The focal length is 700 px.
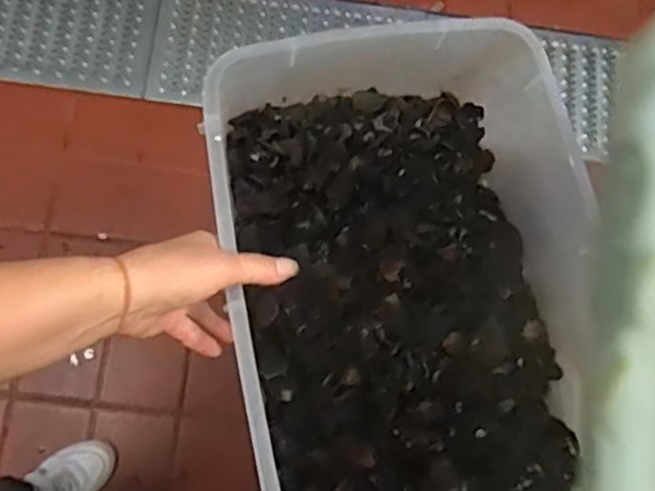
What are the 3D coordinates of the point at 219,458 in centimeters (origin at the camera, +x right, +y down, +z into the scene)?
(-18.8, 36.0, 120.4)

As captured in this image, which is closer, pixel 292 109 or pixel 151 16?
pixel 292 109

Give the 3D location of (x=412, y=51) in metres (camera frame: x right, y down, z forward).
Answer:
(0.065, -0.151, 0.533)

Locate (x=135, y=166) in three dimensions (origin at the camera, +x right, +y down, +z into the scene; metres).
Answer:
(-0.394, -0.162, 1.386)

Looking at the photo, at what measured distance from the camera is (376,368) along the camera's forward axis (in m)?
0.53

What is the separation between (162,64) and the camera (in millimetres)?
1337

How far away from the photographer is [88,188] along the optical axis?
1.37 m

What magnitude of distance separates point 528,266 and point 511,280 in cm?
2.9

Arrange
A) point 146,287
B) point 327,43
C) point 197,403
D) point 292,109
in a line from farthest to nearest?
1. point 197,403
2. point 292,109
3. point 327,43
4. point 146,287

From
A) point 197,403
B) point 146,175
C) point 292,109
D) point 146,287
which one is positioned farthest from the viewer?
point 146,175

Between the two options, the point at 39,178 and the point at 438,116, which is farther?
the point at 39,178

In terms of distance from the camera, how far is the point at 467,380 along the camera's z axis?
0.54 metres

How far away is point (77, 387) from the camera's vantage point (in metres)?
1.19

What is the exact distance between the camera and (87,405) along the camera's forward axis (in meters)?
1.20

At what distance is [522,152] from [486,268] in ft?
0.34

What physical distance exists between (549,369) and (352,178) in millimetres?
211

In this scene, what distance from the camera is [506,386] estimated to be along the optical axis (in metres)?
0.56

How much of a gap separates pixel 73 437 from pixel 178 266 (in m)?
0.93

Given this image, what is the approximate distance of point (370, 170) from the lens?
575 mm

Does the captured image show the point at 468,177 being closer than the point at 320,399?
No

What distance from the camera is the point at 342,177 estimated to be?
22.24 inches

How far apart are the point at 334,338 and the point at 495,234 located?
0.541 feet

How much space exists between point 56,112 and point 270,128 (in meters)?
0.90
